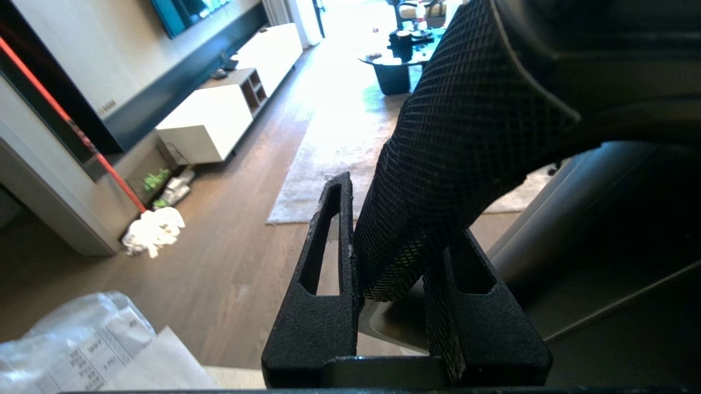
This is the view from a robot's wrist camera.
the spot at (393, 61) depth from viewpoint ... 261.5 centimeters
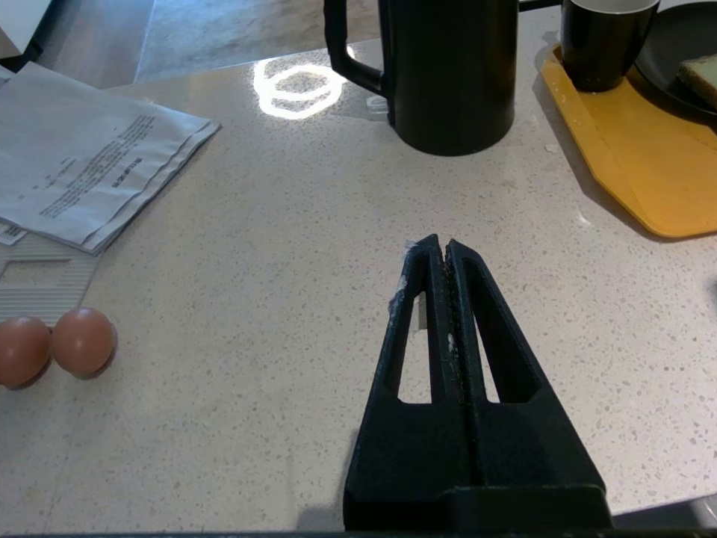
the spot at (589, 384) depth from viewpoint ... 35.2 centimeters
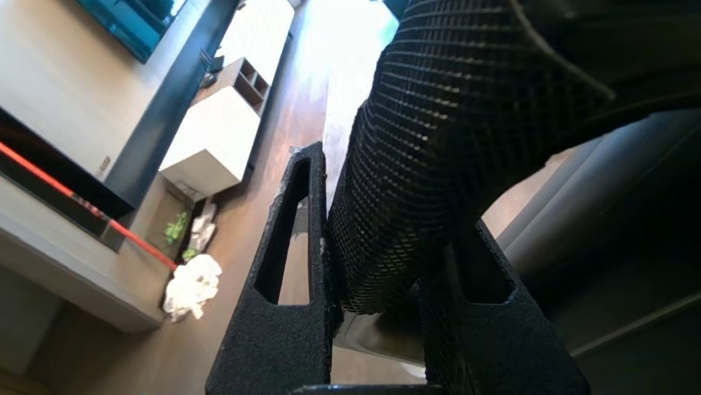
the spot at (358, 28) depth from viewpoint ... 345.1 centimeters
